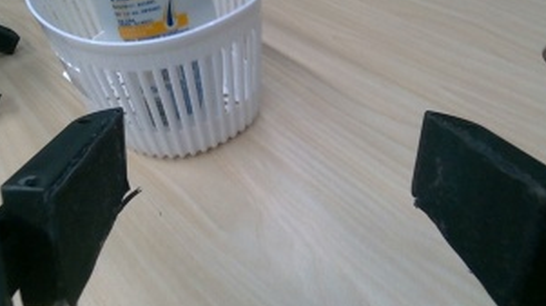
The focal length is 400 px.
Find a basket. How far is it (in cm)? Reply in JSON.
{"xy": [180, 78], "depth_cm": 21.4}
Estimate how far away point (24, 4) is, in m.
0.439
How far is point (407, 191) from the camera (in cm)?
23.4
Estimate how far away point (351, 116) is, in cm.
27.9
